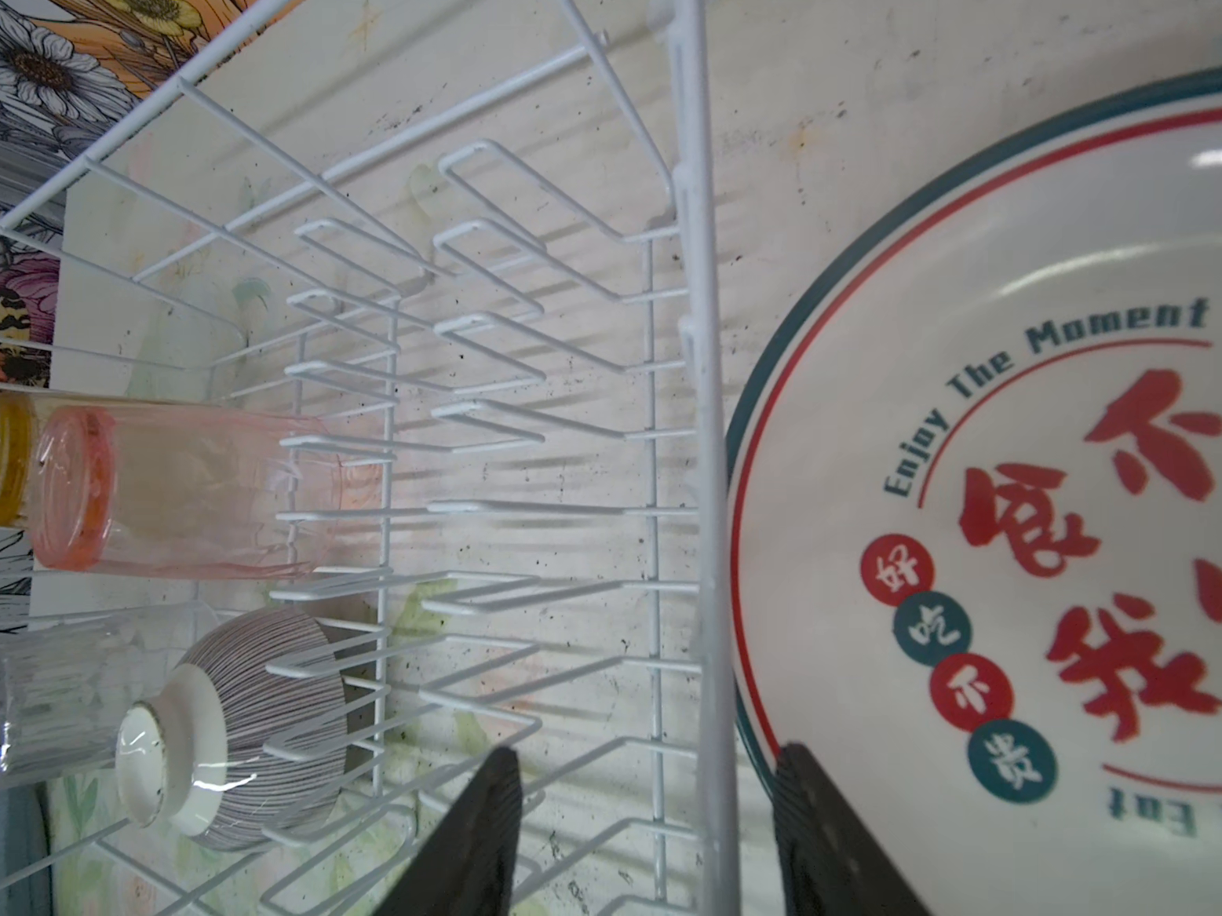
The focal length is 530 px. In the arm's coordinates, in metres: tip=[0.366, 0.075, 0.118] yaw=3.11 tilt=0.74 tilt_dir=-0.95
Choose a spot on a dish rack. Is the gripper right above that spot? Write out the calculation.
Dish rack: pixel (350, 377)
Going straight down, the gripper lands at: (746, 686)
Offset right in the image ≈ -0.255 m
Offset up in the image ≈ 0.127 m
Image right, in the arm's axes = (cos(yaw), sin(yaw)) = (cos(3.11), sin(3.11)) = (-1.000, 0.032)
Image up, in the arm's axes = (-sin(yaw), cos(yaw)) = (-0.032, -1.000)
Move = offset right × image right + offset up × image up = -0.255 × (-1.000, 0.032) + 0.127 × (-0.032, -1.000) = (0.251, -0.135) m
Goal = tip + move = (0.366, 0.075) + (0.251, -0.135) = (0.617, -0.060) m
Length of the move = √(0.251² + (-0.135)²) = 0.285 m
Lined up (within 0.02 m)? 0.285 ≥ 0.02, so no
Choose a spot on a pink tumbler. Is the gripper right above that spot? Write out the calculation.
Pink tumbler: pixel (162, 486)
Going straight down, the gripper lands at: (746, 686)
Offset right in the image ≈ -0.231 m
Offset up in the image ≈ 0.060 m
Image right, in the arm's axes = (cos(yaw), sin(yaw)) = (cos(3.11), sin(3.11)) = (-1.000, 0.032)
Image up, in the arm's axes = (-sin(yaw), cos(yaw)) = (-0.032, -1.000)
Move = offset right × image right + offset up × image up = -0.231 × (-1.000, 0.032) + 0.060 × (-0.032, -1.000) = (0.229, -0.067) m
Goal = tip + move = (0.366, 0.075) + (0.229, -0.067) = (0.595, 0.008) m
Length of the move = √(0.229² + (-0.067)²) = 0.239 m
Lined up (within 0.02 m)? 0.239 ≥ 0.02, so no
